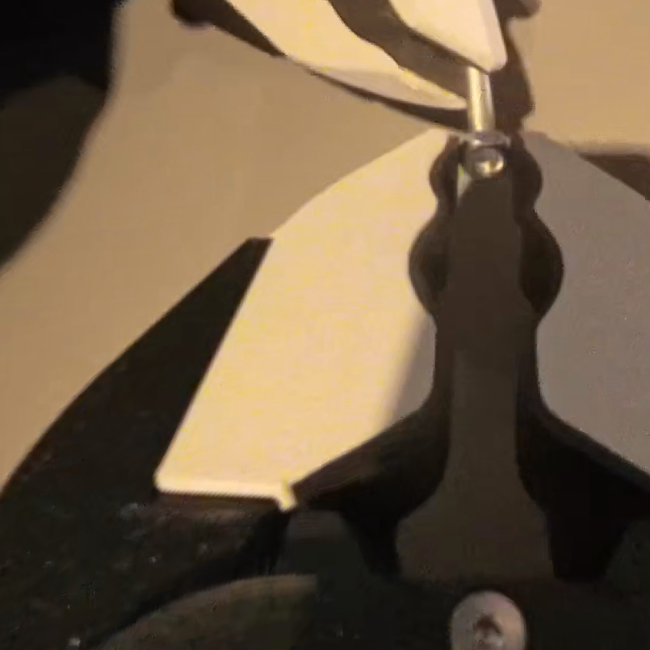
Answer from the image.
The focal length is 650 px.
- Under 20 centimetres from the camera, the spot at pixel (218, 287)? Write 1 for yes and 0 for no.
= 1
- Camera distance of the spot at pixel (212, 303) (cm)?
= 8.9
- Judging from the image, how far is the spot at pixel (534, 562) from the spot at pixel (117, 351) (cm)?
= 18.2
